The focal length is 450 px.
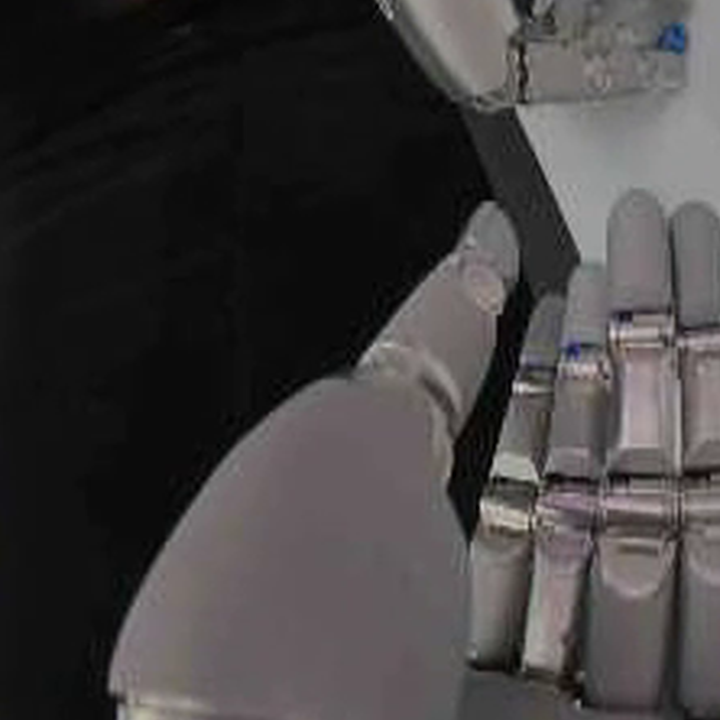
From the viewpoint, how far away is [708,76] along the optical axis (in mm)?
132

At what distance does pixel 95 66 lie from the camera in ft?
4.407

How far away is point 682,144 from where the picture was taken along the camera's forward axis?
15.8 centimetres

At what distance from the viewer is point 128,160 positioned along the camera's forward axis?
1153 mm

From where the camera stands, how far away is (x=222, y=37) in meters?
1.341

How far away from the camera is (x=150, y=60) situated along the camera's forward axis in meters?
1.345

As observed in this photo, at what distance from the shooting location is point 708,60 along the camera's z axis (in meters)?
0.129

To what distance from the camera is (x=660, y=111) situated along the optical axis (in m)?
0.168
